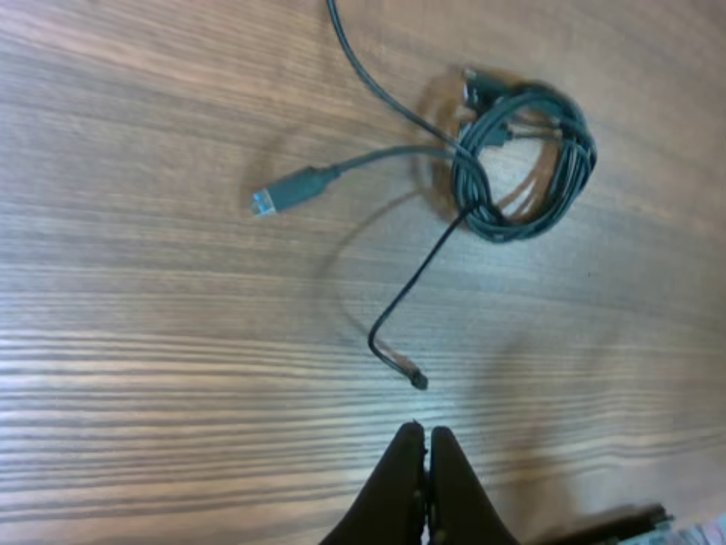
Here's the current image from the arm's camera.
Query: Compared with the jaws, is the small plug at column 301, row 183 on the left or the right?
Result: Left
Query: If the gripper moves 10 cm in the direction it points, is it still short of the small plug at column 301, row 183, or not? Reply YES or NO.
Result: YES
